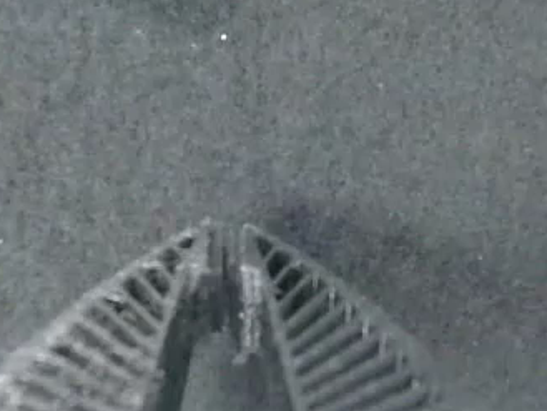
For this image, is the spot at pixel (396, 102) less than 11 cm away from the camera? Yes or no?

No

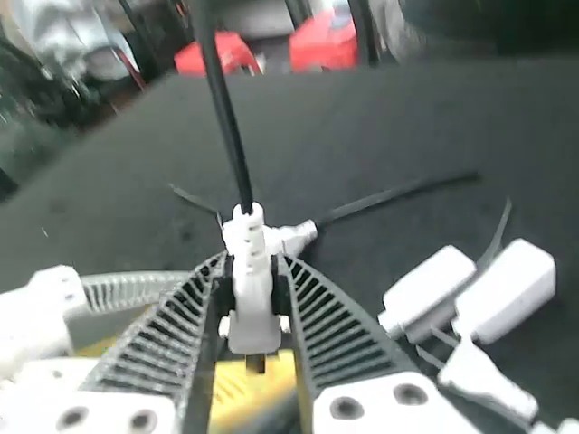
For this image, is the plug @ (251, 312) less than 7.7 cm away from the camera? Yes or no?

No

